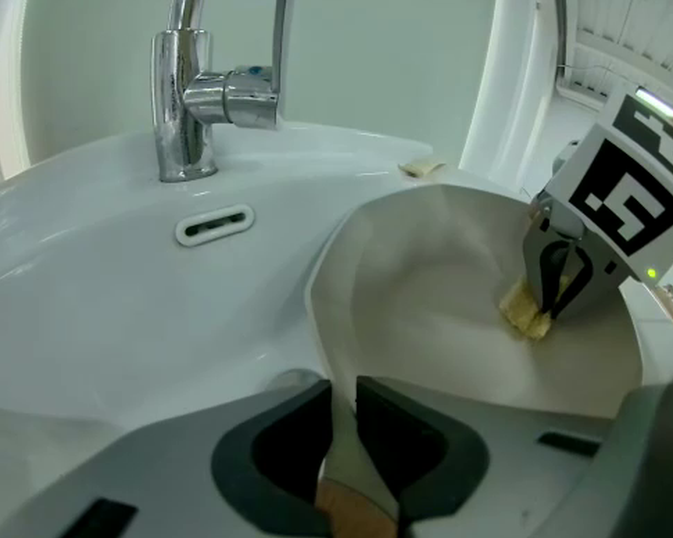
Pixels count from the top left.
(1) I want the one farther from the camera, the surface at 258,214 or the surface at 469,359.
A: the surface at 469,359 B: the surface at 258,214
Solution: A
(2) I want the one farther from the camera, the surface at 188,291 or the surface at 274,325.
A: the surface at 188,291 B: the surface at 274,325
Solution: B
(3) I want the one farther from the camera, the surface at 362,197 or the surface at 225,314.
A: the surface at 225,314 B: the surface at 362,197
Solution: B
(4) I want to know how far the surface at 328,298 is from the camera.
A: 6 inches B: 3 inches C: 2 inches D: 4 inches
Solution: A
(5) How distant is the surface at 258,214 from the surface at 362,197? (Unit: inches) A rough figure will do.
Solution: 5 inches
